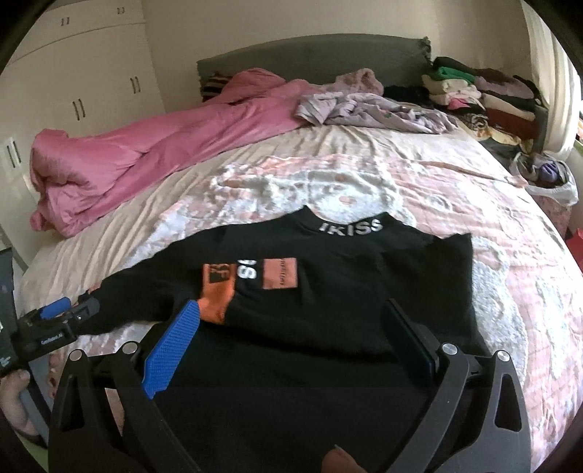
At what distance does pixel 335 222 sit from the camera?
0.36 meters

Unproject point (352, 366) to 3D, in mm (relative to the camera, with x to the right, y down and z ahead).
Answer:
(61, 123, 184)

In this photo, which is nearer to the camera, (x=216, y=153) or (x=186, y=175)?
(x=186, y=175)

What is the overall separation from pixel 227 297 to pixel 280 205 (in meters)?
0.22

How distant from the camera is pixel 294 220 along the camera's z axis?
1.113 ft

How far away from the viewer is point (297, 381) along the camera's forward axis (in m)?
0.18

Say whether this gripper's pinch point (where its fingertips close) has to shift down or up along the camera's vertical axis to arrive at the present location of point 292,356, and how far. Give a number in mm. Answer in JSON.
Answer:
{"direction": "down", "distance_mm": 80}

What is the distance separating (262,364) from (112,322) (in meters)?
0.25

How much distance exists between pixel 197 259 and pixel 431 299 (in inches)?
12.46

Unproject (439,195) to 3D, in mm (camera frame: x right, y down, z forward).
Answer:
(311, -90, 383)

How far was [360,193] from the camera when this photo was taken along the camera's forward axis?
1.338ft

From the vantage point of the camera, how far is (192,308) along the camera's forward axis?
0.11 metres

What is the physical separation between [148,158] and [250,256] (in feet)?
2.29

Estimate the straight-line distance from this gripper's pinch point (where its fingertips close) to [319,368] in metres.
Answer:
0.11

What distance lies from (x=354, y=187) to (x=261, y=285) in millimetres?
274

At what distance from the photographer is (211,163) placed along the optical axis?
698 mm

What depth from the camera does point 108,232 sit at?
0.49 m

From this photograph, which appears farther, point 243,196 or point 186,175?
point 186,175

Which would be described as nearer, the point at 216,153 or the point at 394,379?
the point at 394,379

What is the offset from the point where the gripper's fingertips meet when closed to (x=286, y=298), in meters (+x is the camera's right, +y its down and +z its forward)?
(-0.005, 0.033, 0.126)

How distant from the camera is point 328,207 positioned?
38.1 cm

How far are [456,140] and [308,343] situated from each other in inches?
35.95

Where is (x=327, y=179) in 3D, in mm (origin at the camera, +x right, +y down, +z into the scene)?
(80, -126, 464)

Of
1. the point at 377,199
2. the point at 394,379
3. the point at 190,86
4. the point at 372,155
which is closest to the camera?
the point at 394,379

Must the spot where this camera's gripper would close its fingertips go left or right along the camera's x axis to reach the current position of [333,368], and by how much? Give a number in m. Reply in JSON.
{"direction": "right", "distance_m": 0.041}

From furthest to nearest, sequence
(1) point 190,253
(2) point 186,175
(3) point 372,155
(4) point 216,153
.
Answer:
1. (4) point 216,153
2. (2) point 186,175
3. (3) point 372,155
4. (1) point 190,253

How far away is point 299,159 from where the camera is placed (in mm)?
577
